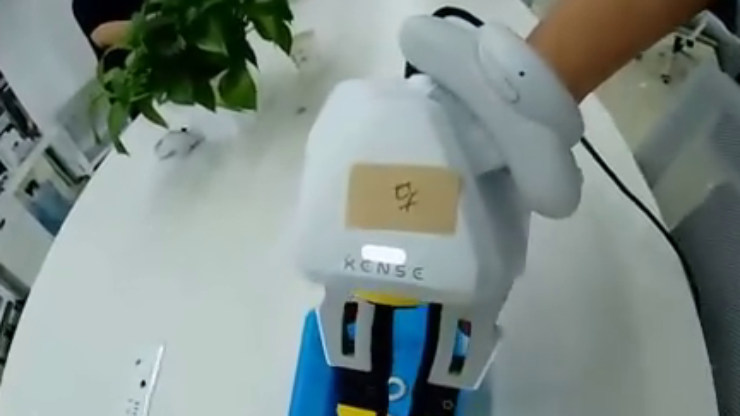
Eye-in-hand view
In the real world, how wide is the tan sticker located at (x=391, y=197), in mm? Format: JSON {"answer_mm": 14}
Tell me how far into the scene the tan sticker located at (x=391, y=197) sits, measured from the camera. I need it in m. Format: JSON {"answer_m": 0.079}
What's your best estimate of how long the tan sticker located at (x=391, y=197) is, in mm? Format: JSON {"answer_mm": 24}
